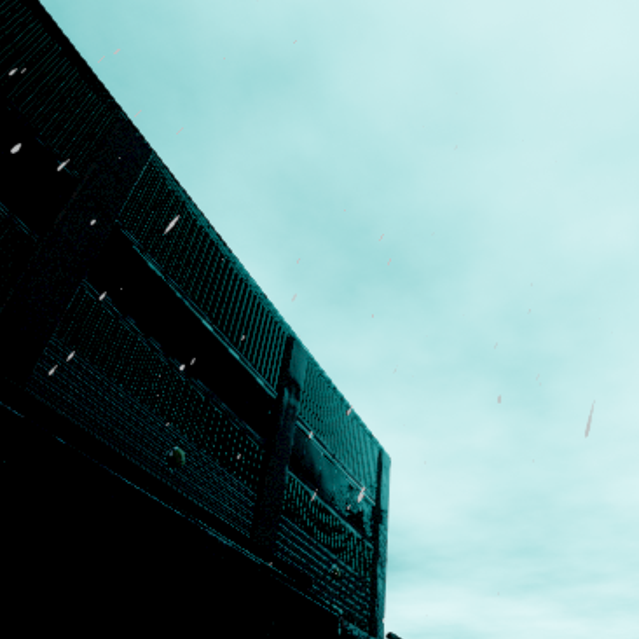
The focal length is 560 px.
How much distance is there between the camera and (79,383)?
1098cm

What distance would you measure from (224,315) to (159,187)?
356 centimetres

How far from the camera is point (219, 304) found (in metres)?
15.6

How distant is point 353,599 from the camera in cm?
1865

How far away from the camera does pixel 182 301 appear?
14.3 meters

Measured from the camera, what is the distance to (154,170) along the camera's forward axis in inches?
571

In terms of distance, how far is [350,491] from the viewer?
2066 centimetres

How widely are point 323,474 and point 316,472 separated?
51cm

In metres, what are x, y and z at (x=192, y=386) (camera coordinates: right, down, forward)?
(-2.93, 1.63, 13.83)

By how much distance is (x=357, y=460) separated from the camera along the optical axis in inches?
849

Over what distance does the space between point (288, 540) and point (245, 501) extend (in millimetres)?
2360

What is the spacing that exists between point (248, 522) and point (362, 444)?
8.66 m

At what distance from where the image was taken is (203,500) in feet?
43.3

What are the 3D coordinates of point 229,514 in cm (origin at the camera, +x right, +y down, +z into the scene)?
(-213, 477, 1390)

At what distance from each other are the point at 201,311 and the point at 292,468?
5.63 metres

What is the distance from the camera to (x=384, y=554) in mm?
21426

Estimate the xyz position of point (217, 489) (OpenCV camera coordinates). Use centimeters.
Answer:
(-238, 410, 1371)
